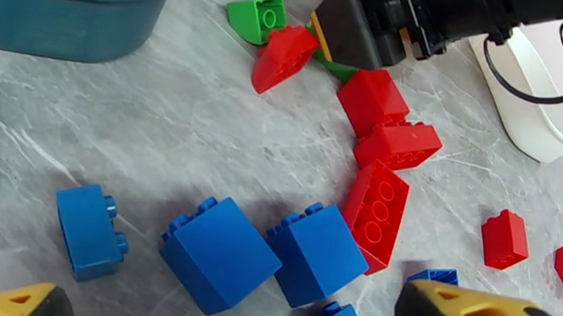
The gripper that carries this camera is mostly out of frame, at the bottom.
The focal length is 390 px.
planar TCP move to the green lego at (255, 18) (inches; count right and up as positive): 0.5, 1.1
L/R of the red lego at (503, 231) w.r.t. gripper: right
axial distance tip to the green lego at (255, 18) (inches): 8.0
TCP to the red lego at (503, 231) along tool axis (inches): 4.5
